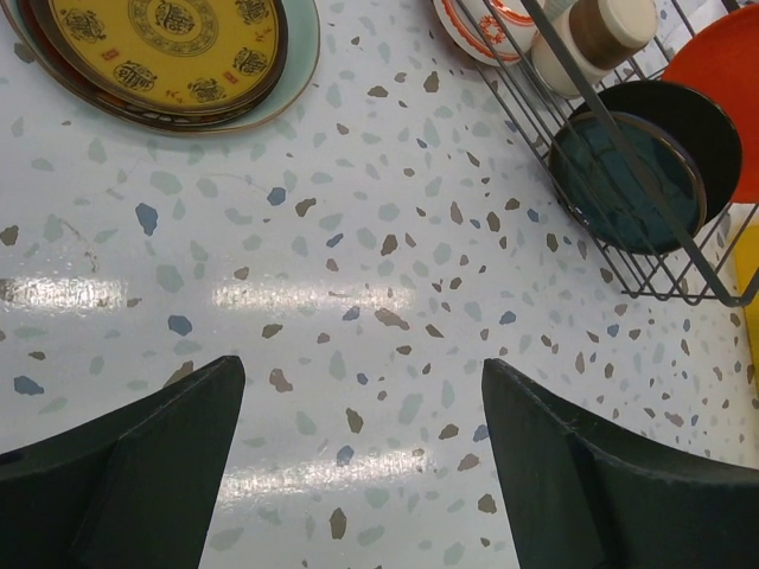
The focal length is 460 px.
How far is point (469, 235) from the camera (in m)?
0.41
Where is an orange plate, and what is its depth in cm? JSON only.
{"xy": [718, 64], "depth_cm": 36.3}
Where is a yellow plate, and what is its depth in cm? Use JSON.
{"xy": [167, 56], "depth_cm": 30.1}
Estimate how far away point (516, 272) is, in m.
0.43
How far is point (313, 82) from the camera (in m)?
0.37
